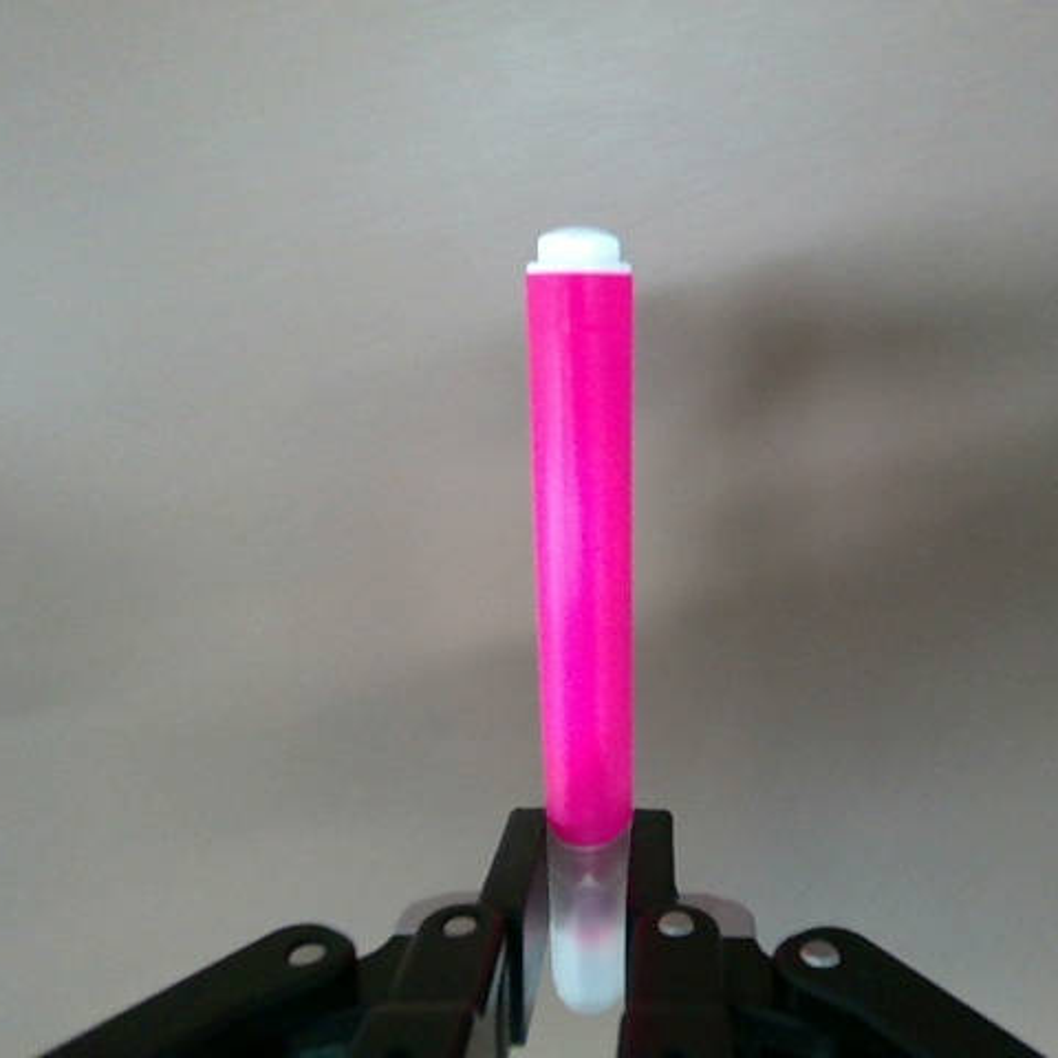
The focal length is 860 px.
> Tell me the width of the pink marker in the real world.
0.015 m.
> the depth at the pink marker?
0.129 m.
